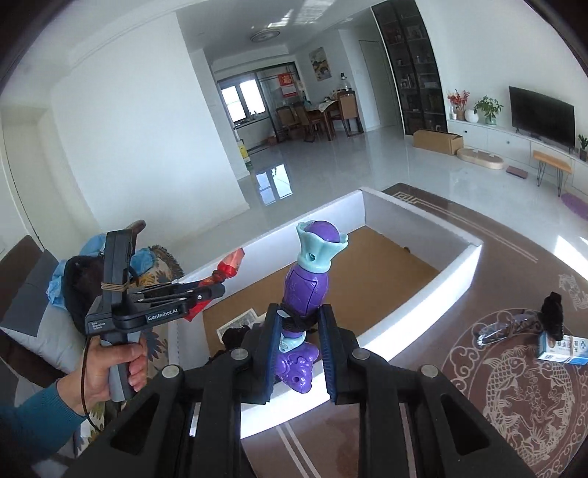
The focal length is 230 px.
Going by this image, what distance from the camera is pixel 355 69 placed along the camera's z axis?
3.07 metres

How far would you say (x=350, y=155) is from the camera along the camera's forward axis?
2.82 m

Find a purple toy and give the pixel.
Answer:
(307, 283)

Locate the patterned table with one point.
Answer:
[515,386]

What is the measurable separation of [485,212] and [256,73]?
528.3 centimetres

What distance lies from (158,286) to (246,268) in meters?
0.22

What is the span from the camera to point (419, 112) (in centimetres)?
242.4

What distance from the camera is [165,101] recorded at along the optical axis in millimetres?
1320

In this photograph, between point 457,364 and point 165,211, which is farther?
point 165,211

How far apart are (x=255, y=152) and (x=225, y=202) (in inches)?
123.96

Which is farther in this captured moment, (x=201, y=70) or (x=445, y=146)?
(x=201, y=70)

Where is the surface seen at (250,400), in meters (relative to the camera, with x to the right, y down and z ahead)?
(-0.018, 0.055, 0.070)

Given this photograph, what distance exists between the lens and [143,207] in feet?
5.35

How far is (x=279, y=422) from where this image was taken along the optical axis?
0.24 meters

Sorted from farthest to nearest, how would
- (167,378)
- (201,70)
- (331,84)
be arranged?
(331,84) → (201,70) → (167,378)

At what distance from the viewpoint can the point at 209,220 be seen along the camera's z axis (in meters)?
2.03

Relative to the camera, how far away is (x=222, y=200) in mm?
2002

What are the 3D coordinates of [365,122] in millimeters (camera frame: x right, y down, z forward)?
(1290, -2498, 3690)

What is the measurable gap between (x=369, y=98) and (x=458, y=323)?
4571 millimetres
